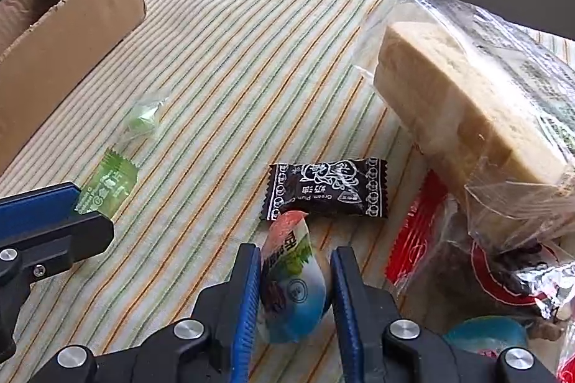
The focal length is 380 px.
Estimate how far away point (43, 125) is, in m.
0.231
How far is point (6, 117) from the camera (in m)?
0.197
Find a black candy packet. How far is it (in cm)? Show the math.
Position in the image: (326, 187)
Edges: (265, 192), (386, 187)
Span in the image = sqrt((386 - 265)^2 + (192 - 187)^2) = 121 px
True span ≈ 5.1 cm
Distance from the camera = focal length * true span / span in the image = 380 * 5.1 / 121 = 16.0 cm
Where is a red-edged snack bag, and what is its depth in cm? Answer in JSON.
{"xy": [525, 277], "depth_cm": 9.7}
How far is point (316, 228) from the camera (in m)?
0.153
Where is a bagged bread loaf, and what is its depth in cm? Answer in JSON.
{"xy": [494, 122], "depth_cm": 10.0}
